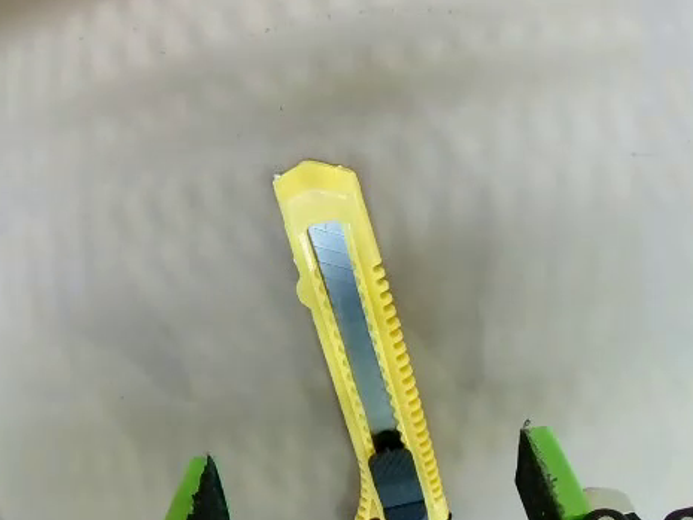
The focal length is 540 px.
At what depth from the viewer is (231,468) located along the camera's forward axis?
178 millimetres

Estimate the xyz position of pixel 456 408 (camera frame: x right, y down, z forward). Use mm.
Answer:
(36, 48, 168)

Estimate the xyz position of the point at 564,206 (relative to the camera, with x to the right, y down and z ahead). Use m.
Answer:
(0.064, -0.016, 0.149)

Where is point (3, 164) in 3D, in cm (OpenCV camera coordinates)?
(-11.1, -3.3, 15.0)

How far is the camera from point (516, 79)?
139 mm

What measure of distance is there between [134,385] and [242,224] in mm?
69

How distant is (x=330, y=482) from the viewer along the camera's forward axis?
0.178 meters

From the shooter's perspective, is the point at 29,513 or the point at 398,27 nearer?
the point at 398,27

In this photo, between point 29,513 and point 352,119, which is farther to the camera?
point 29,513

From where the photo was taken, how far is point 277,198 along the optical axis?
14.4cm

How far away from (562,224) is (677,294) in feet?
0.165

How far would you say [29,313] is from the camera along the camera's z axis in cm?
16.4

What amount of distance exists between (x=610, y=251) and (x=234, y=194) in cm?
11.4

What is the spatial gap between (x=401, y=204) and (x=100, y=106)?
0.306 ft

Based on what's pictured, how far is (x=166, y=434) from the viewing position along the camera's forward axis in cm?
17.5

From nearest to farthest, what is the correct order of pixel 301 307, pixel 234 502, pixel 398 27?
pixel 398 27
pixel 301 307
pixel 234 502

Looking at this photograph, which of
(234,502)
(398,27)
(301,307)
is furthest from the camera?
(234,502)

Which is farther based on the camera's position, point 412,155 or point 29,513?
point 29,513

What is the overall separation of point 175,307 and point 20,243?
0.059 m

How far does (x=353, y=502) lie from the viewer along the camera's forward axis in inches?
7.10

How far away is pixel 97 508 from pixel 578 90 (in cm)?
23.0

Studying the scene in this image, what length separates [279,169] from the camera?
14.9 centimetres

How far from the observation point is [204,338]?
16.4 cm
